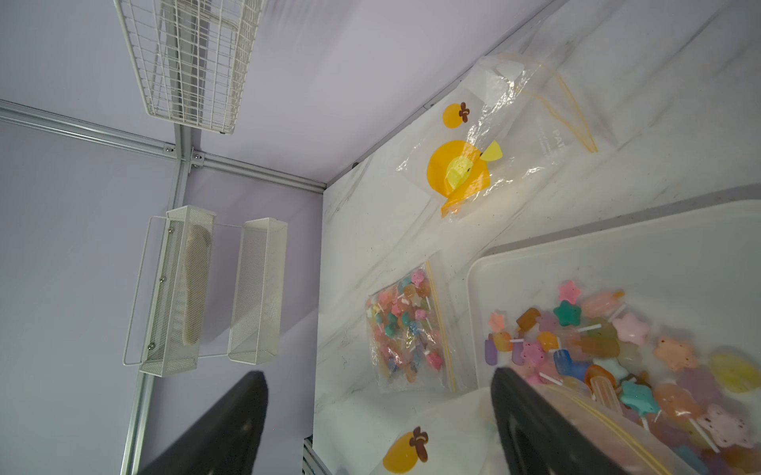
In the photo, the ziploc bag located at column 482, row 155 is found to the right of the gripper.
Relative to the camera, the ziploc bag located at column 482, row 155 sits at a depth of 32.8 cm.
Ignoring sideways offset, the white tray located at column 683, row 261 is ahead of the fingertips along the tool axis by 12.0 cm.
The white tray is positioned to the gripper's right.
To point right at the ziploc bag located at column 482, row 155, the image-frame shift for the gripper is up.
